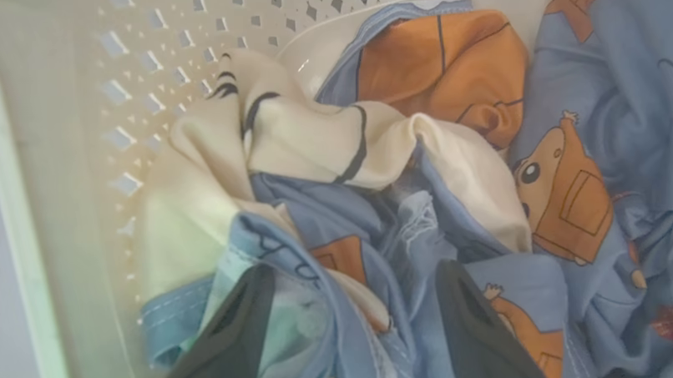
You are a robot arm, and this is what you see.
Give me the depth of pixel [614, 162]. The depth is 133mm.
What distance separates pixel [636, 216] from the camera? About 127mm from the camera.
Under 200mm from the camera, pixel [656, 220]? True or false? True.
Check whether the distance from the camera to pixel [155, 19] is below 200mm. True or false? True.
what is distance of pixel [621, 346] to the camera 123mm.
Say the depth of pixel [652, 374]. Looks like 129mm.
